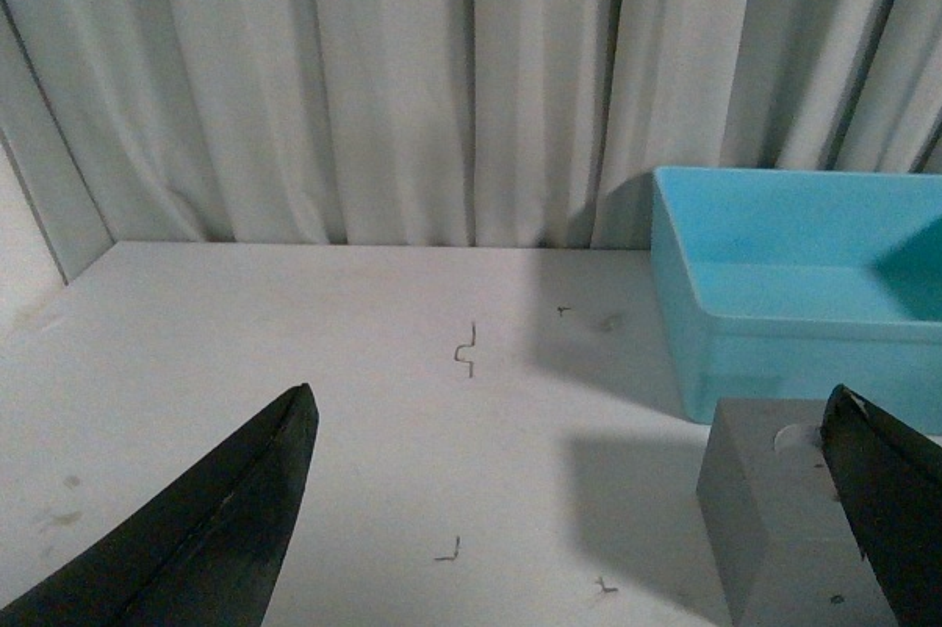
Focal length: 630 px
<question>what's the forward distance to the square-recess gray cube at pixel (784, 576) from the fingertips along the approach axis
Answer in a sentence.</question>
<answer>Ignoring sideways offset, the square-recess gray cube at pixel (784, 576) is ahead of the fingertips along the gripper's axis by 10.0 cm.</answer>
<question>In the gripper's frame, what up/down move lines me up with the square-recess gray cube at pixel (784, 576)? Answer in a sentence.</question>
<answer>The TCP, moving up or down in the gripper's frame to center on the square-recess gray cube at pixel (784, 576), needs to go 20.4 cm down.</answer>
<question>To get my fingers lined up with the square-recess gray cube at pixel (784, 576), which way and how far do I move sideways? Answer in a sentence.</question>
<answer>Compared with the fingertips, the square-recess gray cube at pixel (784, 576) sits off to the side by 12.5 cm to the right.</answer>
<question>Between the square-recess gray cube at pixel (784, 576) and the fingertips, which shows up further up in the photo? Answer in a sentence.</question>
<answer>In the photo, the fingertips appear further up.</answer>
